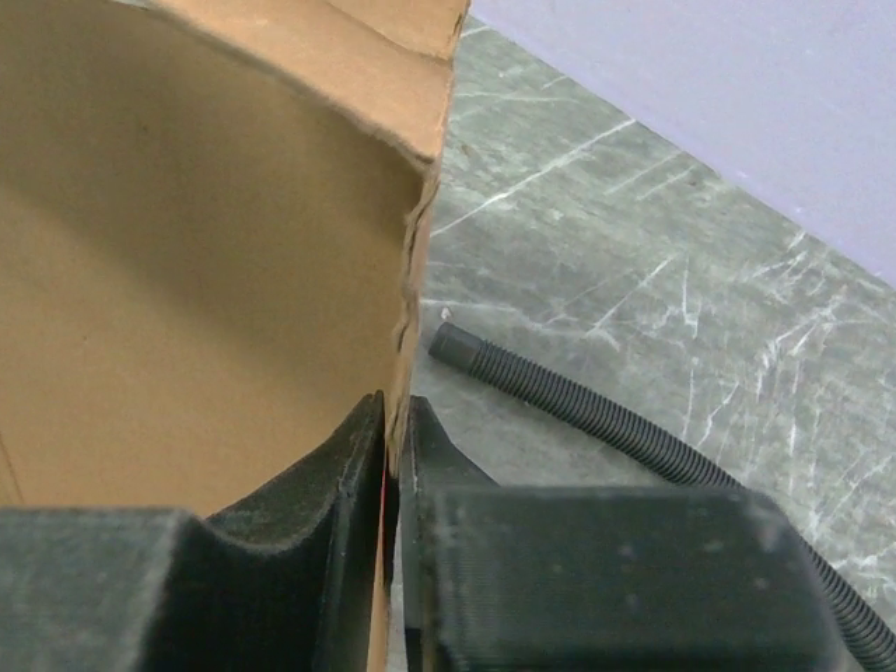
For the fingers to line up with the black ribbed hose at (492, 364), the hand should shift 4.9 centimeters to the right.
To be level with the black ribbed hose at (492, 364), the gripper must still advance 13.8 centimeters.
